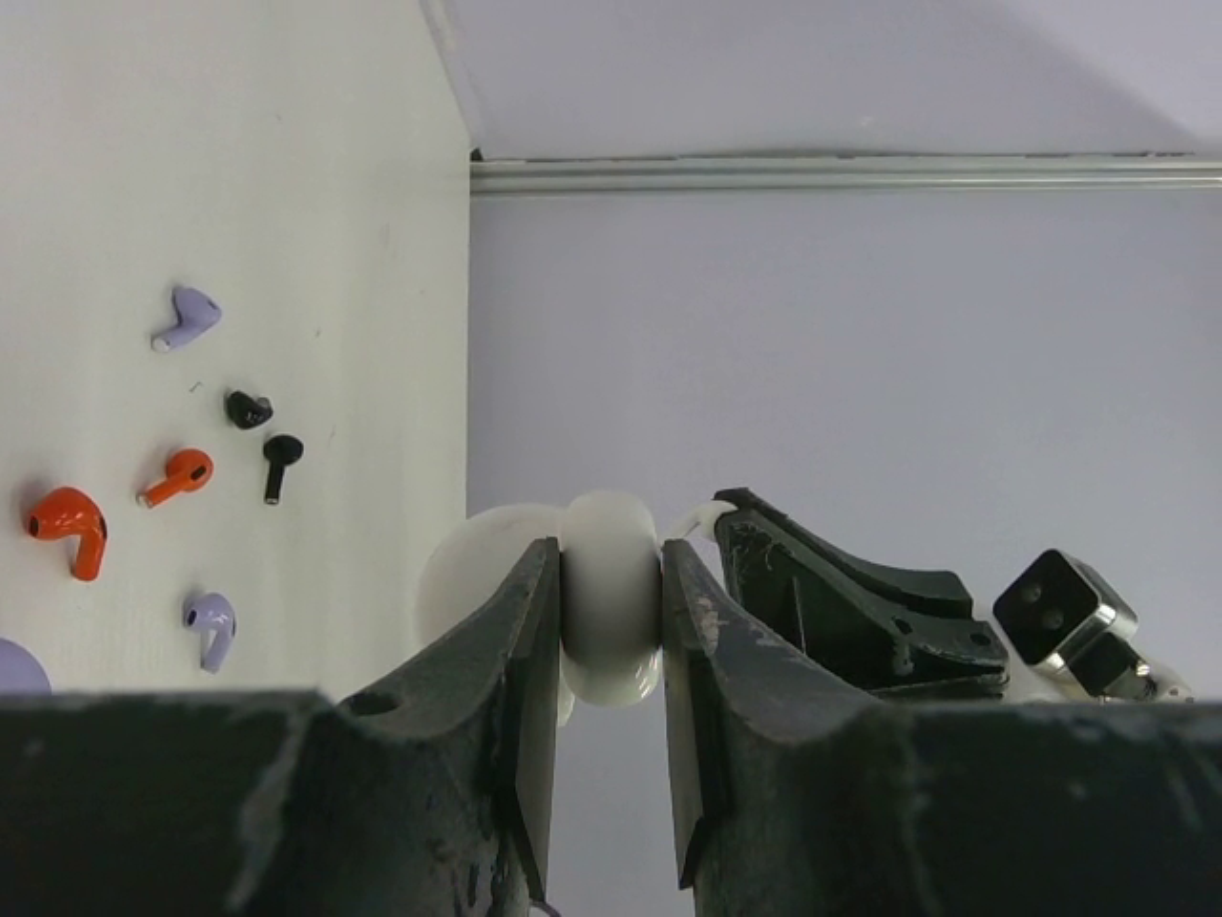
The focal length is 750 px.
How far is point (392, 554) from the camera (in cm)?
53.3
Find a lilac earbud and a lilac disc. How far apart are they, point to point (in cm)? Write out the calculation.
Lilac earbud: at (197, 310), depth ~ 27.7 cm
Lilac disc: at (23, 677), depth ~ 18.0 cm
Offset across the image ~ 11.0 cm
Depth offset = 27.7 - 18.0 = 9.7 cm
Straight-line distance = sqrt(offset across the image**2 + depth offset**2) = sqrt(11.0**2 + 9.7**2) = 14.7 cm
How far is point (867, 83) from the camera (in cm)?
75.1
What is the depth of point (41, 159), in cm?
21.1
